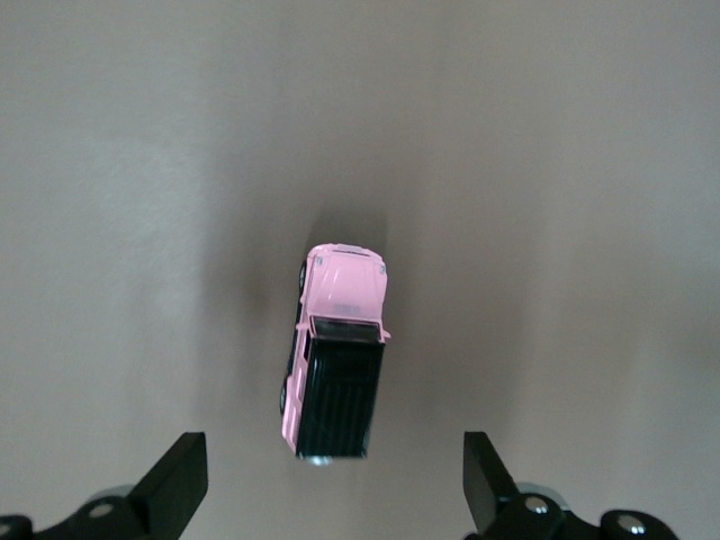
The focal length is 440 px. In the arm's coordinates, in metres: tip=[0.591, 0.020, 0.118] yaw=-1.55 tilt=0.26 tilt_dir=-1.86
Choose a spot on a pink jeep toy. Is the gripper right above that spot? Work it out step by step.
Pink jeep toy: pixel (329, 390)
Going straight down, the gripper lands at: (308, 365)
Offset right in the image: about 0.011 m
Offset up in the image: about -0.016 m
Image right, in the arm's axes = (cos(yaw), sin(yaw)) = (cos(-1.55), sin(-1.55)) = (0.021, -1.000)
Image up, in the arm's axes = (-sin(yaw), cos(yaw)) = (1.000, 0.021)
Move = offset right * image right + offset up * image up = 0.011 * (0.021, -1.000) + (-0.016) * (1.000, 0.021) = (-0.016, -0.011) m
New position = tip + move = (0.591, 0.020) + (-0.016, -0.011) = (0.575, 0.009) m
Distance to move = sqrt((-0.016)^2 + (-0.011)^2) = 0.019 m
Lined up (within 0.02 m)? 0.019 < 0.02, so yes
